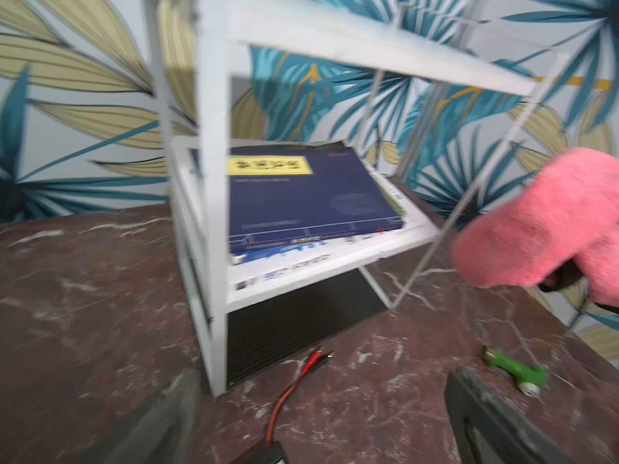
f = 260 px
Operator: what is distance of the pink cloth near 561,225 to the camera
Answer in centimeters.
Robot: Depth: 20.4 cm.
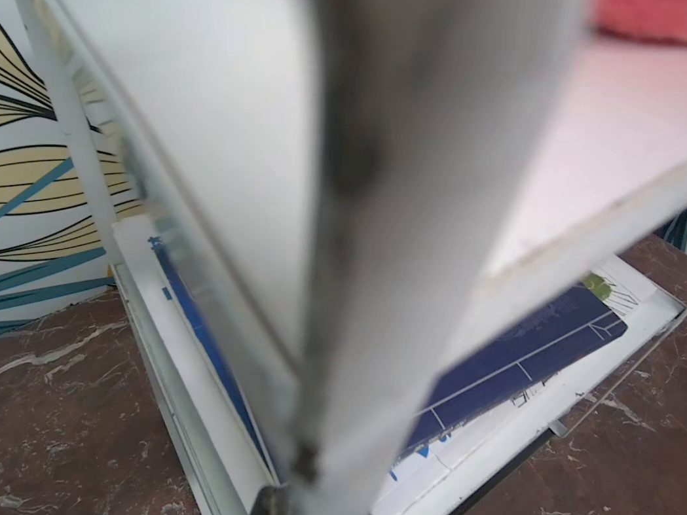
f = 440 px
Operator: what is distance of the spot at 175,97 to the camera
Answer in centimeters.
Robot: Depth: 6.6 cm.
